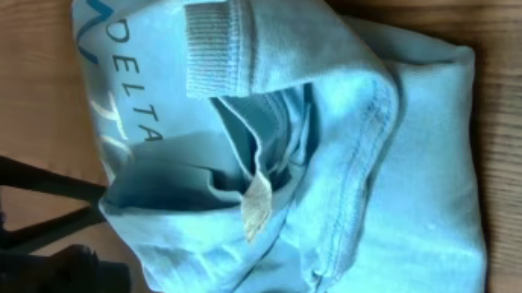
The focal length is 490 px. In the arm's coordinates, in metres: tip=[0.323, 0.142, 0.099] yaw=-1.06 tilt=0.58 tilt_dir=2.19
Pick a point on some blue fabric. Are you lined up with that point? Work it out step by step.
Blue fabric: pixel (279, 110)
Spot straight below the gripper: (500, 71)
Offset right in the picture ≈ -0.074 m
Offset up in the picture ≈ -0.023 m
Picture right, in the arm's axes = (cos(yaw), sin(yaw)) = (cos(-1.06), sin(-1.06)) = (0.489, -0.872)
Picture up, in the arm's axes = (-sin(yaw), cos(yaw)) = (0.872, 0.489)
Move = offset right * picture right + offset up * picture up = -0.074 * (0.489, -0.872) + (-0.023) * (0.872, 0.489) = (-0.056, 0.053) m
Goal = tip + move = (0.323, 0.142) + (-0.056, 0.053) = (0.267, 0.195) m
Length of the move = sqrt((-0.056)^2 + 0.053^2) = 0.077 m
Lined up (within 0.02 m)? 0.077 >= 0.02, so no
